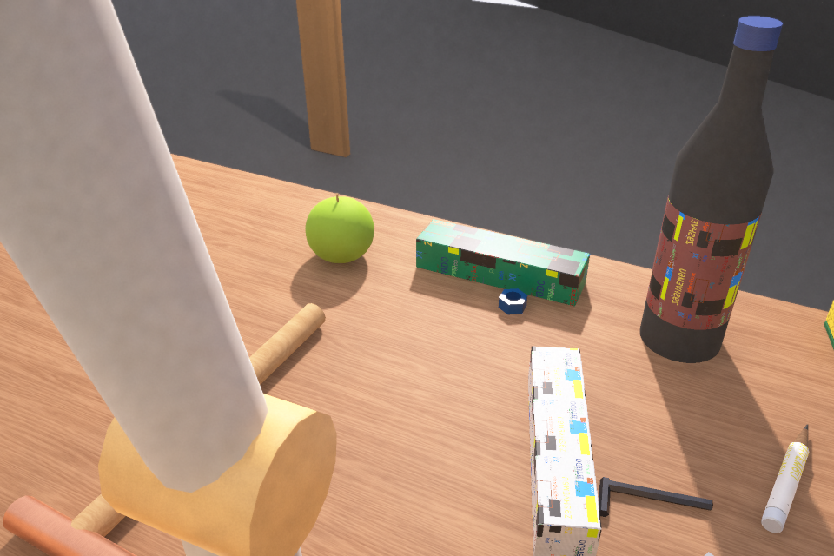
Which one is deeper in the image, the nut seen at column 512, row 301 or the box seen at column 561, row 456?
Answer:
The nut.
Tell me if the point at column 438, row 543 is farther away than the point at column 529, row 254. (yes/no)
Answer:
No.
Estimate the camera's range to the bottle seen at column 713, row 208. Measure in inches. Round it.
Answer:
23 inches.
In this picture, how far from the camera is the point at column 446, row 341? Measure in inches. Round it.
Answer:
28 inches.
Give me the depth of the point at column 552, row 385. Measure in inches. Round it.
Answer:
24 inches.
